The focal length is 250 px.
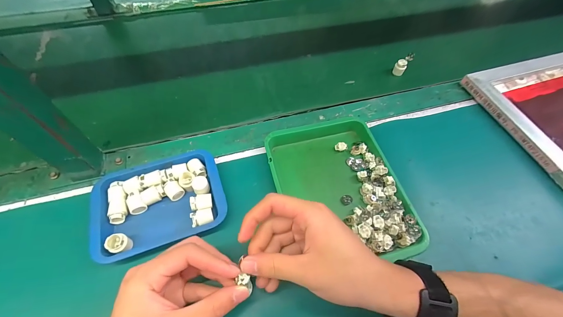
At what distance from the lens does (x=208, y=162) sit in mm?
349

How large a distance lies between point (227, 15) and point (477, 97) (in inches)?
21.21

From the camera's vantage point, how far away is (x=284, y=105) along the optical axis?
44.5 centimetres

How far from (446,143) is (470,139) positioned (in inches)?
1.76

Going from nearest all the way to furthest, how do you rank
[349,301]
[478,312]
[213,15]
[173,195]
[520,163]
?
[349,301]
[478,312]
[173,195]
[520,163]
[213,15]

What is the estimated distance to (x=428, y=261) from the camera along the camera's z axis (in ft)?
1.027

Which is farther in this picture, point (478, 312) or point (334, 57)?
point (334, 57)

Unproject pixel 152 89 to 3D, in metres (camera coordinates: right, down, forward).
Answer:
(-0.235, -0.125, 0.453)

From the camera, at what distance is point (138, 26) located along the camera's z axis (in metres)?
0.546

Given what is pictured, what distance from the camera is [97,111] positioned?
41.8 cm

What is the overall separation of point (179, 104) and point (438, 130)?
0.439m

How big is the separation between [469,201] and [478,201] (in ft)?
0.038

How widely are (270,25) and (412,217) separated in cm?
48.0

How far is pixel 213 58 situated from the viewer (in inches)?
20.15

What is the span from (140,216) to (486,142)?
52.4 centimetres

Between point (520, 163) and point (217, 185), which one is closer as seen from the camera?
point (217, 185)

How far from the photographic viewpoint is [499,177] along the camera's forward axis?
372 mm

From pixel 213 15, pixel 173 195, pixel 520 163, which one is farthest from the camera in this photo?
pixel 213 15

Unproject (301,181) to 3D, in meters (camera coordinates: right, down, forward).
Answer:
(0.029, 0.033, 0.364)

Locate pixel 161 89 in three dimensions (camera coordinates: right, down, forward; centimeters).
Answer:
(-21.9, -12.5, 45.5)

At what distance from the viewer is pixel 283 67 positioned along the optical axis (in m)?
0.485

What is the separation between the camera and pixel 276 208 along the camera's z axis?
0.239 meters

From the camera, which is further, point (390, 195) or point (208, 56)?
point (208, 56)
